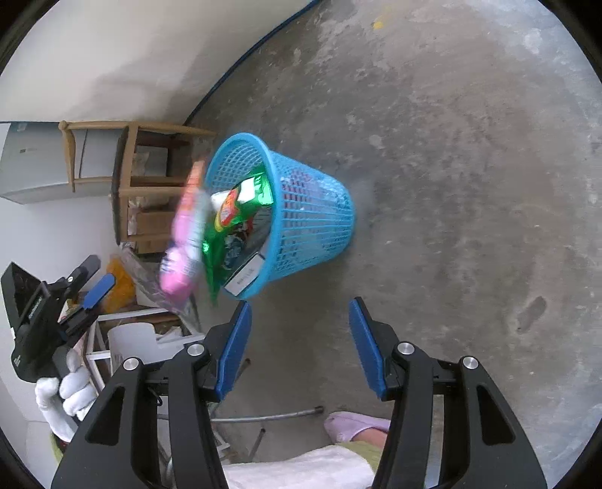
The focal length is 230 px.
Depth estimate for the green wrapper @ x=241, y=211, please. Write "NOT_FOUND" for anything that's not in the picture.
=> 29.3 cm.
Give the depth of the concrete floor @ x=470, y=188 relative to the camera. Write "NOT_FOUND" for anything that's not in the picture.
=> 26.6 cm.
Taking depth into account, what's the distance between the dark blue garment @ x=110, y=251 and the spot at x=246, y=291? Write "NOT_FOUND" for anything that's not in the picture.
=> NOT_FOUND
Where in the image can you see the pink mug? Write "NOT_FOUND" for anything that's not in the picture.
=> NOT_FOUND
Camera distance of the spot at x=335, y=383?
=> 48.9 cm.
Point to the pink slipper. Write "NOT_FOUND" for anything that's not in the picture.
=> x=354, y=425
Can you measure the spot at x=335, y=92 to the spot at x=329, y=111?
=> 4.9 cm.
